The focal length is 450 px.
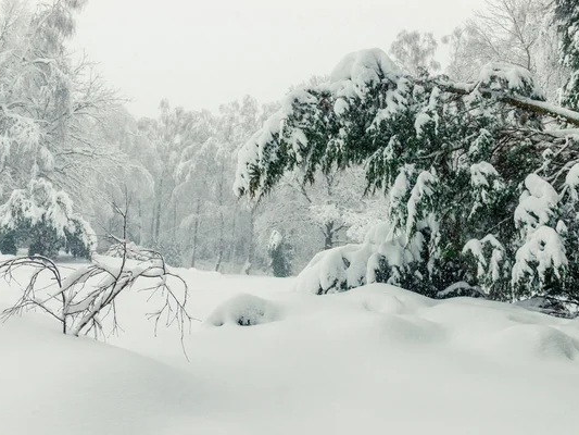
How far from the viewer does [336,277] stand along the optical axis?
5850 millimetres

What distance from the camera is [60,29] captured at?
56.0 feet

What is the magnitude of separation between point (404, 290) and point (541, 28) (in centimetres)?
1028

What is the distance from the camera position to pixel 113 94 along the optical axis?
19019mm

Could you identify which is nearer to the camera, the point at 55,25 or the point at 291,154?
the point at 291,154

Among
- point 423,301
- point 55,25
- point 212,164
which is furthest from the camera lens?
point 212,164

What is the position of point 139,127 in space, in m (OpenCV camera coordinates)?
(-11.28, -6.75, 34.55)

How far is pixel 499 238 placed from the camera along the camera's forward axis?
5152 millimetres

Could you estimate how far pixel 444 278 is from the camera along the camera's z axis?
5783mm

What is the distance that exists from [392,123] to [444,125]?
2.09 feet

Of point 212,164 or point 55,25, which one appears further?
point 212,164

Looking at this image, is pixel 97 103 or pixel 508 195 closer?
pixel 508 195

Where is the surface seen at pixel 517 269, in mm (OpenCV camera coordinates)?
(2229, 504, 4386)

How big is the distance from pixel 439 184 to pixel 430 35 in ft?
57.8

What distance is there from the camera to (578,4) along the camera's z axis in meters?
6.10

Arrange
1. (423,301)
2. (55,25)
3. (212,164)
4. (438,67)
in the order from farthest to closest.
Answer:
1. (212,164)
2. (438,67)
3. (55,25)
4. (423,301)

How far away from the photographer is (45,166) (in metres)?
16.9

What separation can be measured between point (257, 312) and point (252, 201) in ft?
4.94

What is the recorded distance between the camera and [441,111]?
520 centimetres

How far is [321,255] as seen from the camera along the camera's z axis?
21.6ft

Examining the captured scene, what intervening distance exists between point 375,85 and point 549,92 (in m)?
11.7

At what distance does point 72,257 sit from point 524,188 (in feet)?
57.3

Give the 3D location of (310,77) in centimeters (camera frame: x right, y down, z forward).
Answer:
(107, -719, 2340)
